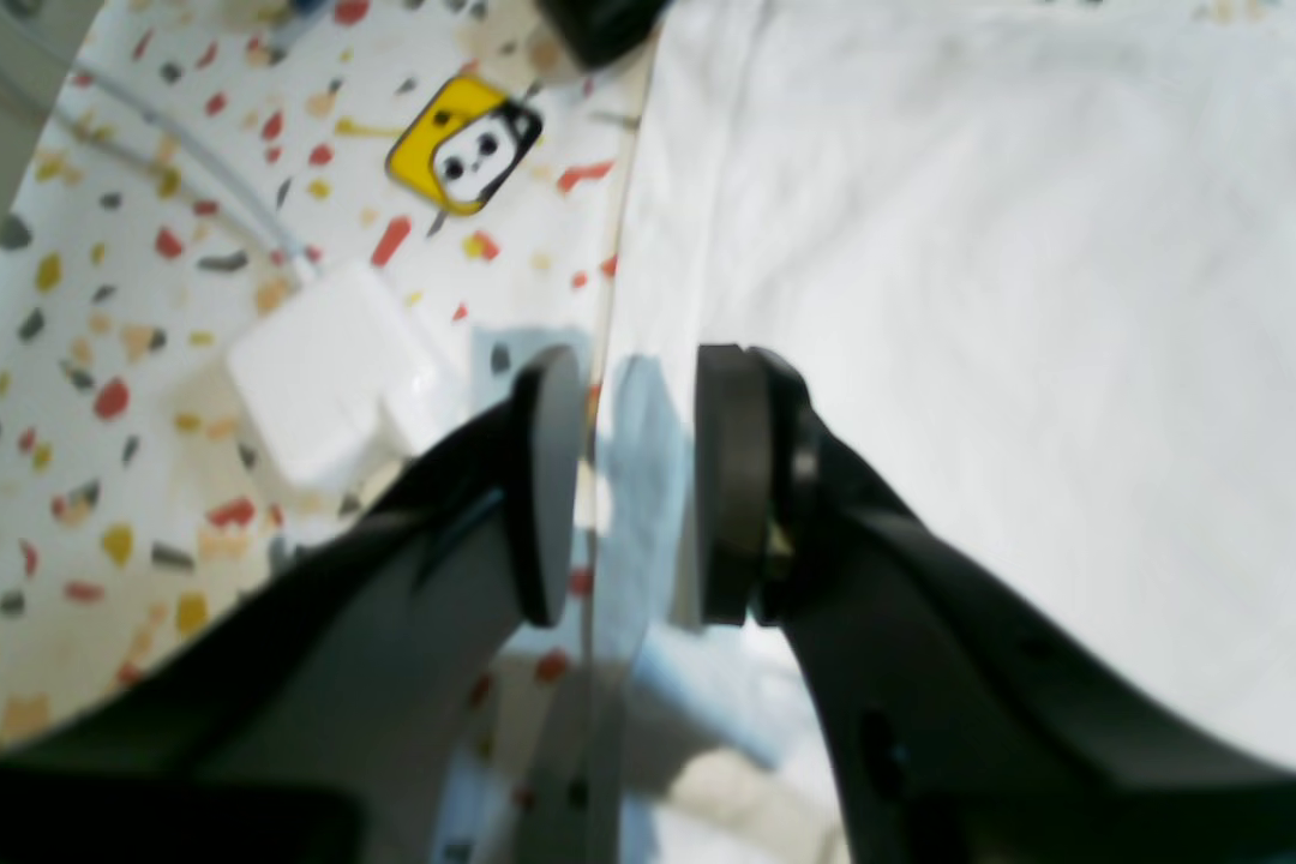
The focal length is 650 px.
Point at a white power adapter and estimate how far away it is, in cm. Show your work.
Pixel: (336, 372)
Edge pixels: (264, 443), (423, 325)
Apparent span = sqrt((423 - 264)**2 + (443 - 325)**2) = 198 px
Physical span ~ 5.6 cm
Depth = focal length * physical span / apparent span = 650 * 5.6 / 198 = 18.4 cm
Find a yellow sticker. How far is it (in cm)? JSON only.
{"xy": [465, 144], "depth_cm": 23.4}
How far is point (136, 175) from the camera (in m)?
0.25
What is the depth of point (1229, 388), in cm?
18.8
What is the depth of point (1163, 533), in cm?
18.4
